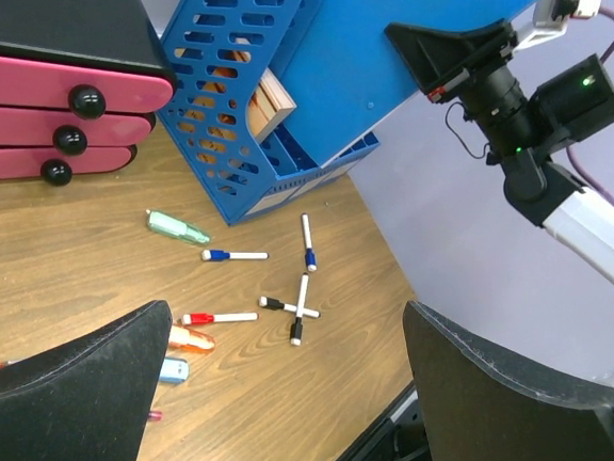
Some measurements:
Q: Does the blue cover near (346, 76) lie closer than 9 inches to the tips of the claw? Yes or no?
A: no
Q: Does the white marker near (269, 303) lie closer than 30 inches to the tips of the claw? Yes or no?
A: yes
